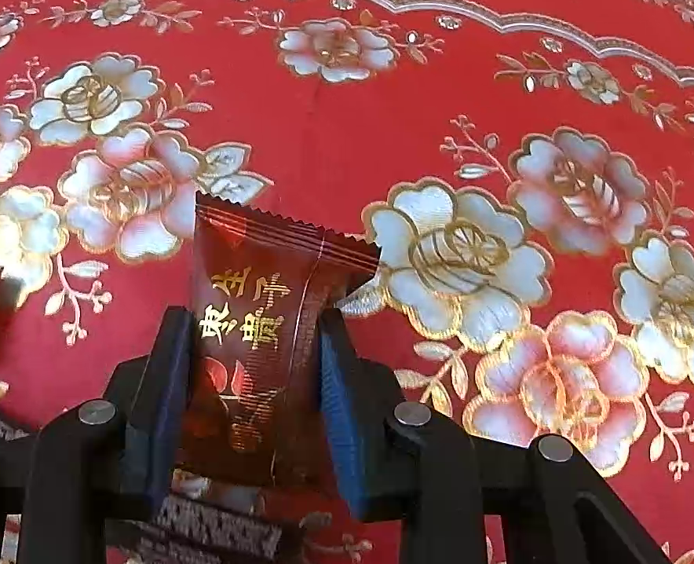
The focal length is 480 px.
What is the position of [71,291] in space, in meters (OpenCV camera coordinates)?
(-0.088, 0.005, 0.139)

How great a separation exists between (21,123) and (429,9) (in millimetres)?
193

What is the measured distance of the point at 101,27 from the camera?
0.189 metres

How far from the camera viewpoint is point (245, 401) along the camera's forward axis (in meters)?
0.103

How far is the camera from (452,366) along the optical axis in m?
0.136

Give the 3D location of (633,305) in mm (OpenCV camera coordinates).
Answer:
(98, 11, 144)

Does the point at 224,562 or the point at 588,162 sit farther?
the point at 588,162

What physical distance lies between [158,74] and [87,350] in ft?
0.387

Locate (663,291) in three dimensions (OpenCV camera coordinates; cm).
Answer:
(11.4, 0.8, 14.6)

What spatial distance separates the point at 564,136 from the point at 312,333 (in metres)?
0.131

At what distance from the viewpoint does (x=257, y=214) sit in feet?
0.371

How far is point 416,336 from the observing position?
0.457 ft

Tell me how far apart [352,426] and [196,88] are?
14.9 cm

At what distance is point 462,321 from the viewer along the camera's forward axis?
0.464ft

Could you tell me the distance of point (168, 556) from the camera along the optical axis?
0.105 metres

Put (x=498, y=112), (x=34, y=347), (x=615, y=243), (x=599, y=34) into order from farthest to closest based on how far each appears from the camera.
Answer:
(x=599, y=34), (x=498, y=112), (x=615, y=243), (x=34, y=347)

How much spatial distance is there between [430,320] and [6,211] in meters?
0.155

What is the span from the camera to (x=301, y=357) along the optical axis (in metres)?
0.106

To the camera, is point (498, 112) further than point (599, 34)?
No

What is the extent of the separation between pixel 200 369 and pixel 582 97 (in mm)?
181

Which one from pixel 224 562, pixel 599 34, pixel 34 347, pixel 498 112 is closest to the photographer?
pixel 224 562

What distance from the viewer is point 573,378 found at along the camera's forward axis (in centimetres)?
13.5

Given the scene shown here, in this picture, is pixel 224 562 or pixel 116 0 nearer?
pixel 224 562
